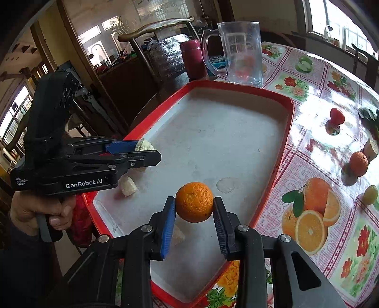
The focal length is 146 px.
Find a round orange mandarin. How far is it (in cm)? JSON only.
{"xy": [195, 202], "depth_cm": 11.1}
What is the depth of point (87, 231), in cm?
41.1
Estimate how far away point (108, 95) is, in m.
0.902
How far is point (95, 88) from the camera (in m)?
0.818
